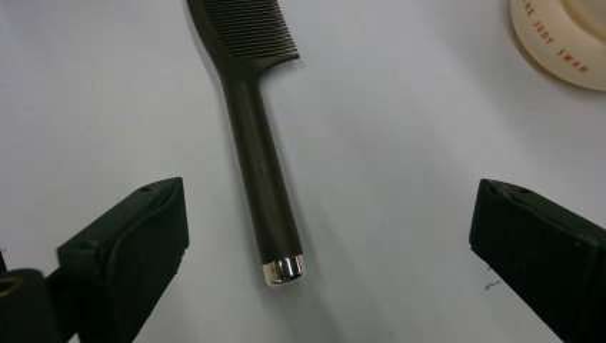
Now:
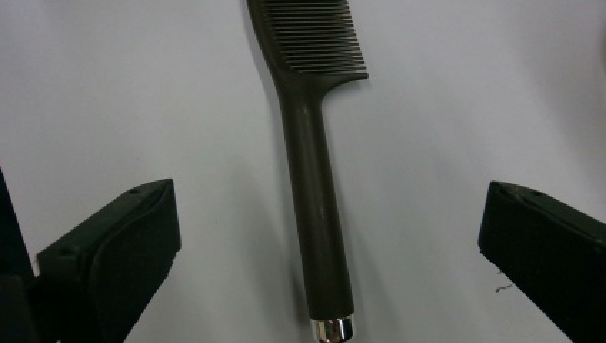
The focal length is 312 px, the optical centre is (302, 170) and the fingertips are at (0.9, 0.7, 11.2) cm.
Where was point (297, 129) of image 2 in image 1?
[236, 103]
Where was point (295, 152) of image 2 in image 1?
[237, 123]
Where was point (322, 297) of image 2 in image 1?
[271, 245]
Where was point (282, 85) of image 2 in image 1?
[223, 70]
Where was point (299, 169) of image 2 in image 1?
[241, 136]
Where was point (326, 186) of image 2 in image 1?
[266, 147]
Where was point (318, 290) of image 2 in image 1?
[267, 239]
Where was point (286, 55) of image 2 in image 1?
[224, 43]
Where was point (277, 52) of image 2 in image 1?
[216, 42]
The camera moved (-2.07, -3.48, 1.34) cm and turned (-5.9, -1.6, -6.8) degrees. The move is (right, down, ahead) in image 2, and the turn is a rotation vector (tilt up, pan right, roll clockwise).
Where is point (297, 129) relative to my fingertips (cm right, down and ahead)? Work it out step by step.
Match in image 1: (236, 103)
Lens distortion: small
Corrected for the turn = (236, 103) rotated by (5.9, 1.6, 6.8) degrees = (254, 62)
Parallax in y = 62 - 129 = -67 px
Pixels from centre = 62 - 170 = -108 px
Depth = (focal length · move down - pixels from centre · move ahead) / parallax = (312 · (-3.48) - (-108) · 1.34) / (-67) = (-1085.76 - (-144.72)) / (-67) = -941.04 / (-67) = 14.0 cm
Right of the camera = (x - centre x) · depth / focal length = (297 - 302) · 14.0 / 312 = -0.2 cm
Down from the camera = (y - centre y) · depth / focal length = (129 - 170) · 14.0 / 312 = -1.8 cm
From the fingertips = (right, down, depth) - fingertips = (-0.2, -1.8, 14.0) - (0.9, 0.7, 11.2) = (-1.1, -2.5, 2.8) cm
If I closed now, would that point be between the fingertips? no
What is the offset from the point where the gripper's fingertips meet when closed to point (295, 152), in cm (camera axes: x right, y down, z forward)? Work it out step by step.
Match in image 1: (237, 123)
Lens distortion: small
Corrected for the turn = (237, 123) rotated by (5.9, 1.6, 6.8) degrees = (253, 83)
Parallax in y = 83 - 152 = -69 px
Pixels from centre = 83 - 170 = -87 px
Depth = (focal length · move down - pixels from centre · move ahead) / parallax = (312 · (-3.48) - (-87) · 1.34) / (-69) = (-1085.76 - (-116.58)) / (-69) = -969.18 / (-69) = 14.0 cm
Right of the camera = (x - centre x) · depth / focal length = (295 - 302) · 14.0 / 312 = -0.3 cm
Down from the camera = (y - centre y) · depth / focal length = (152 - 170) · 14.0 / 312 = -0.8 cm
From the fingertips = (right, down, depth) - fingertips = (-0.3, -0.8, 14.0) - (0.9, 0.7, 11.2) = (-1.2, -1.5, 2.8) cm
If I closed now, would that point be between the fingertips? no
